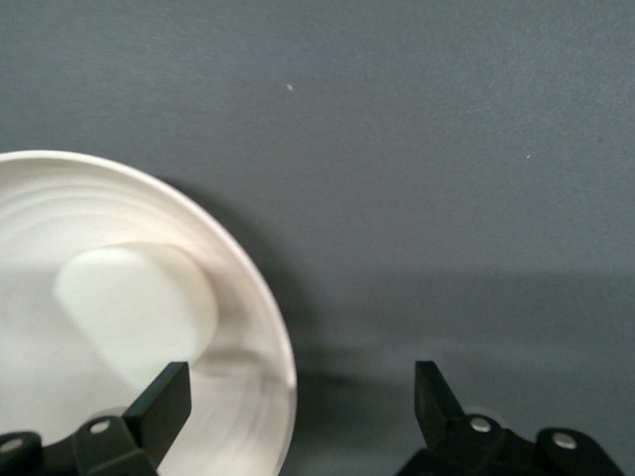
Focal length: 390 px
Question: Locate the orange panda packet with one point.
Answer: I can't spot any orange panda packet.

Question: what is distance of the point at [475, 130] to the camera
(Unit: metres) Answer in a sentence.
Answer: The distance between the camera and the point at [475, 130] comes out to 0.170 meters.

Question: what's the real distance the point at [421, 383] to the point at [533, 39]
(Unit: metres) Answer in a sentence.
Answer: The distance separating the point at [421, 383] and the point at [533, 39] is roughly 0.151 meters.

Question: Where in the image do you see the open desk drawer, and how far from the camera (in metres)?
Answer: I'd need a view that shows the open desk drawer, and this one doesn't.

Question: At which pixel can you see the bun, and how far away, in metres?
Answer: [135, 308], 0.179 meters

